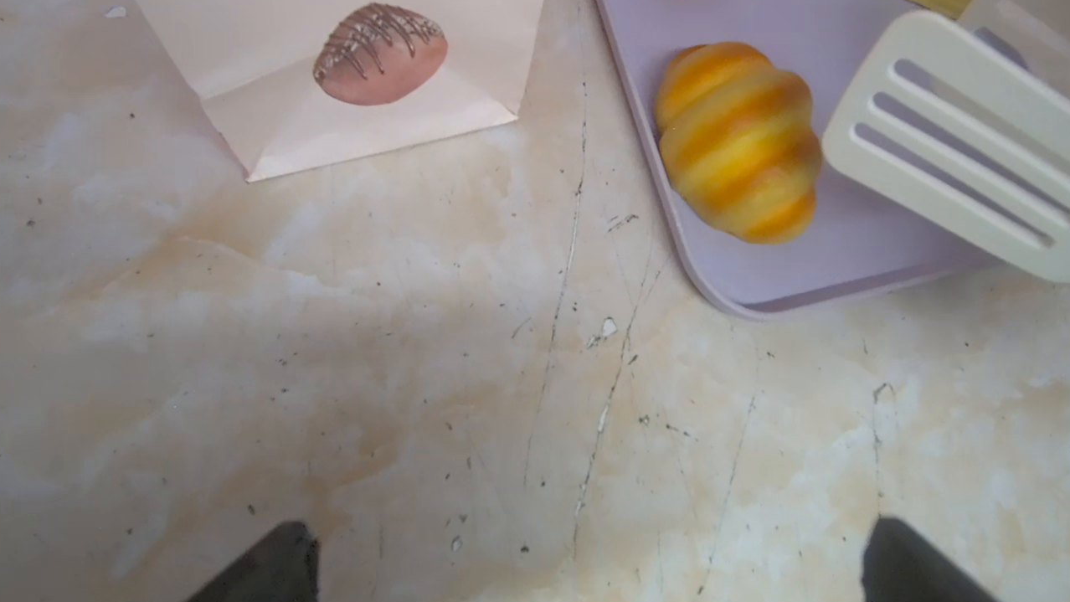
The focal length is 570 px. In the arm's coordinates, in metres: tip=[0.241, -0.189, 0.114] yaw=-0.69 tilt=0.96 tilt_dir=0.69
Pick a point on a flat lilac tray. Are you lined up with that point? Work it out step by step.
Flat lilac tray: pixel (774, 16)
Spot straight below the gripper: (499, 549)
Offset right in the image ≈ 0.136 m
Offset up in the image ≈ 0.247 m
Image right, in the arm's axes = (cos(yaw), sin(yaw)) = (cos(-0.69), sin(-0.69)) = (0.771, -0.637)
Image up, in the arm's axes = (-sin(yaw), cos(yaw)) = (0.637, 0.771)
Move = offset right × image right + offset up × image up = 0.136 × (0.771, -0.637) + 0.247 × (0.637, 0.771) = (0.262, 0.104) m
New position = tip + move = (0.241, -0.189) + (0.262, 0.104) = (0.503, -0.085) m
Distance to move = √(0.262² + 0.104²) = 0.282 m
Lined up (within 0.02 m)? 0.282 ≥ 0.02, so no
